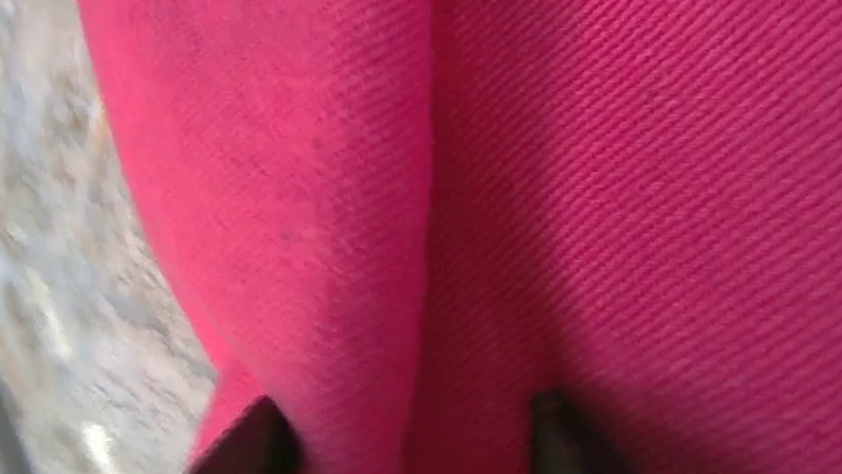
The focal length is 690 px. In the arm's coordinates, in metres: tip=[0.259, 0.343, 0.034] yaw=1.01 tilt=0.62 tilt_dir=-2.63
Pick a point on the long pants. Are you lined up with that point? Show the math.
Long pants: at (616, 106)
Spot straight below the gripper: (423, 417)
Offset right in the image ≈ 0.023 m
Offset up in the image ≈ 0.045 m
Image right, in the arm's axes = (cos(yaw), sin(yaw)) = (cos(1.01), sin(1.01)) = (0.532, 0.847)
Image up, in the arm's axes = (-sin(yaw), cos(yaw)) = (-0.847, 0.532)
Move = offset right * image right + offset up * image up = 0.023 * (0.532, 0.847) + 0.045 * (-0.847, 0.532) = (-0.026, 0.043) m
Goal = tip + move = (0.259, 0.343) + (-0.026, 0.043) = (0.233, 0.386) m
Distance to move = sqrt((-0.026)^2 + 0.043^2) = 0.050 m
Lined up (within 0.02 m)? 0.050 >= 0.02, so no
